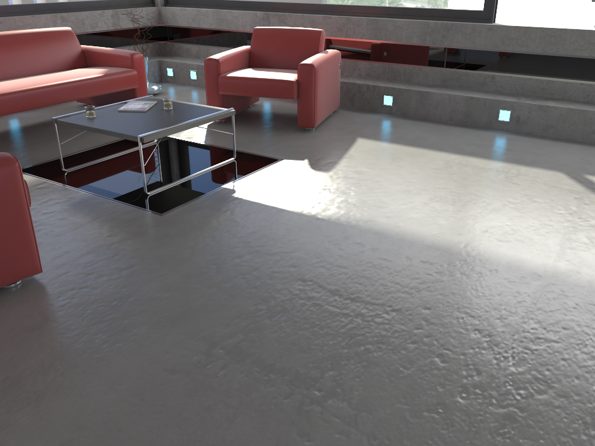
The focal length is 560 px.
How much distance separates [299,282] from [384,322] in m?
0.53

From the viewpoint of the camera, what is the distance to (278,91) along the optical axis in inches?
213

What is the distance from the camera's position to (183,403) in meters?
2.10

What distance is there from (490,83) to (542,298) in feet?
12.3

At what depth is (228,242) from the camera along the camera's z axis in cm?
333

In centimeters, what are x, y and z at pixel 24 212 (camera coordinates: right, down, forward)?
(-133, -5, 275)

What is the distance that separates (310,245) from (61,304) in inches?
53.7

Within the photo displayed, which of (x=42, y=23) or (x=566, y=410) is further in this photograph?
(x=42, y=23)

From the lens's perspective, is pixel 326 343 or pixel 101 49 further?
pixel 101 49

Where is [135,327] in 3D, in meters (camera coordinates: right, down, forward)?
(-0.73, 0.47, 2.54)

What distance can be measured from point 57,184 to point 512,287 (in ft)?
10.7

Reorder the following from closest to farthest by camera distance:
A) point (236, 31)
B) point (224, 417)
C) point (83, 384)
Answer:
point (224, 417)
point (83, 384)
point (236, 31)

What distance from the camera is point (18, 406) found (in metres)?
2.09

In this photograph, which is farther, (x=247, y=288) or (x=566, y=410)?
(x=247, y=288)

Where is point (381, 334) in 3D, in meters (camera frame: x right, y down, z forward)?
(0.37, 0.49, 2.50)

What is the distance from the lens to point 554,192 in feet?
13.4

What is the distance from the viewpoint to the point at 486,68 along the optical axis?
5.89 metres

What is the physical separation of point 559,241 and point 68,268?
111 inches

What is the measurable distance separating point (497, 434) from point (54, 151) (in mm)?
4358

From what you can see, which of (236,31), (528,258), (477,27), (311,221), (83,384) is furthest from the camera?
(236,31)

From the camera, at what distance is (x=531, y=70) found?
565 cm

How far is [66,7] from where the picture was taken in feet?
22.9

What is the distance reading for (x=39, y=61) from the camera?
5.79m
